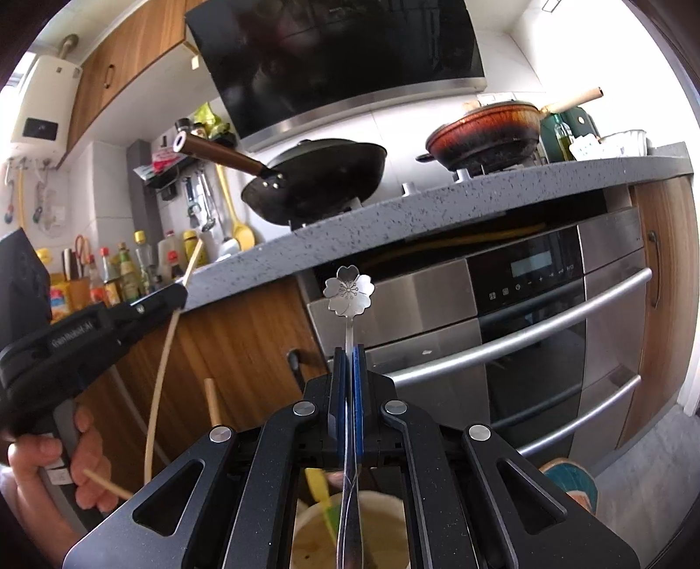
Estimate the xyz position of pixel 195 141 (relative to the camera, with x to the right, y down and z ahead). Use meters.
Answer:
(-0.211, -0.202, 0.283)

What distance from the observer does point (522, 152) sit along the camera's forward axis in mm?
451

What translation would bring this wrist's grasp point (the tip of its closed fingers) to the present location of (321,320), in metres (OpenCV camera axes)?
(-0.035, 0.001, 0.193)

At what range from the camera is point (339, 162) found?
0.479m

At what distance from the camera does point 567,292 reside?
0.287m

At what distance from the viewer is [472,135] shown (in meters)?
0.447

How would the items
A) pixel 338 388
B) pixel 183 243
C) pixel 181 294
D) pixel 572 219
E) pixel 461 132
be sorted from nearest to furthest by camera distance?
pixel 338 388 → pixel 181 294 → pixel 572 219 → pixel 461 132 → pixel 183 243

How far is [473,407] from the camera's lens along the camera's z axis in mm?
330

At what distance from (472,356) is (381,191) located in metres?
0.668

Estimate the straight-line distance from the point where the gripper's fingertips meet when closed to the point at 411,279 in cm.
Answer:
19.5

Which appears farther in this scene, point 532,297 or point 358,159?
point 358,159

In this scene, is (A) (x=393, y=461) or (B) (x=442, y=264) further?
(B) (x=442, y=264)

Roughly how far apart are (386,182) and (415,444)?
2.769 feet

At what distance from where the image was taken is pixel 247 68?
590mm

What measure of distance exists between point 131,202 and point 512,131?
4.283ft

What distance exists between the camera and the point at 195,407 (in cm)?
37.2

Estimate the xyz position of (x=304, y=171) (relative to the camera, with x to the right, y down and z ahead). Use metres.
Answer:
(-0.084, -0.217, 0.460)

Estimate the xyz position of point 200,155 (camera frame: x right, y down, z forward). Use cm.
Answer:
(-21.4, -19.0, 30.6)

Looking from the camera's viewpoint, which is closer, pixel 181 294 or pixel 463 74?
pixel 181 294

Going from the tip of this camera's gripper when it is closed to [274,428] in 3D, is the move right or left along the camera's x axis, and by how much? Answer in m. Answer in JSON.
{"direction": "left", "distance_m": 0.024}

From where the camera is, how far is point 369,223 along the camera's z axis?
0.886 ft

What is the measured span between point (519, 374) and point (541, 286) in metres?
0.128

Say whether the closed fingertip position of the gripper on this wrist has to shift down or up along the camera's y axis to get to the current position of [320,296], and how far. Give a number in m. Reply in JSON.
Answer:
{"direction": "up", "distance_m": 0.028}

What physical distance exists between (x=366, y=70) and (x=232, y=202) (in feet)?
2.072

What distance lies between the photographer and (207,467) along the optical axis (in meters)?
0.052

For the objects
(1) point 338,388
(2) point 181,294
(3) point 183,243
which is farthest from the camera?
(3) point 183,243

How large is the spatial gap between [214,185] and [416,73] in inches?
31.19
